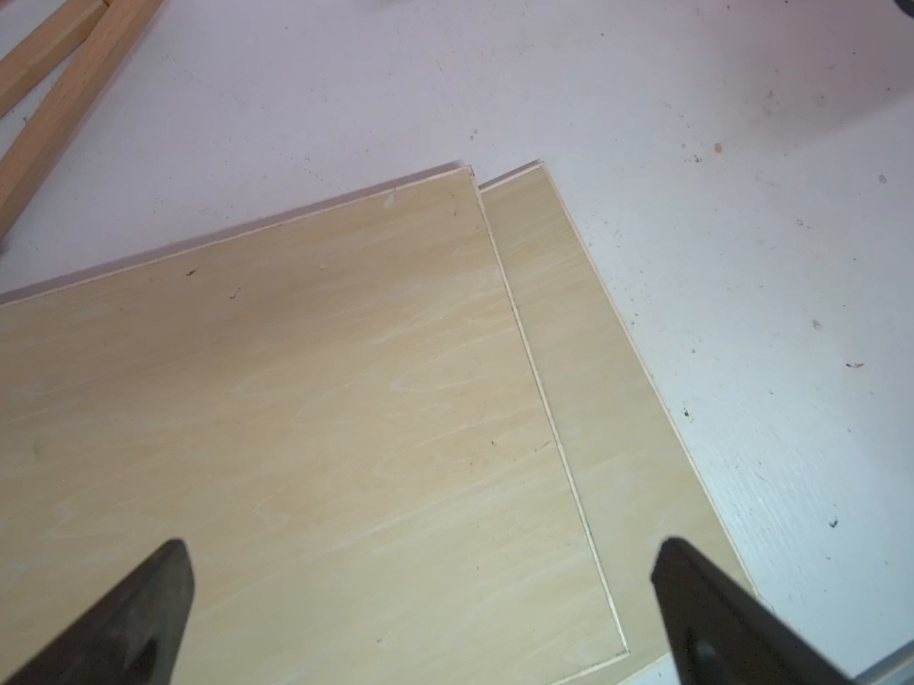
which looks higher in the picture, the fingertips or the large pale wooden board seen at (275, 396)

the large pale wooden board seen at (275, 396)

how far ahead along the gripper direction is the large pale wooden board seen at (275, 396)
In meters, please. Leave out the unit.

0.187

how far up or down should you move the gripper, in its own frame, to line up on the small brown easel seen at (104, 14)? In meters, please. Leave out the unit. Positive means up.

0.104

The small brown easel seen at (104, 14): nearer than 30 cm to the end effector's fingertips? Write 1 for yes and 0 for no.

0

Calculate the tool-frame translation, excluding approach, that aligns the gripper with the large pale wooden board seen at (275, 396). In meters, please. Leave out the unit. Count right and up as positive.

(-0.095, -0.104)

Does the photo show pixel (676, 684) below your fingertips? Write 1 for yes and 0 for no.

1

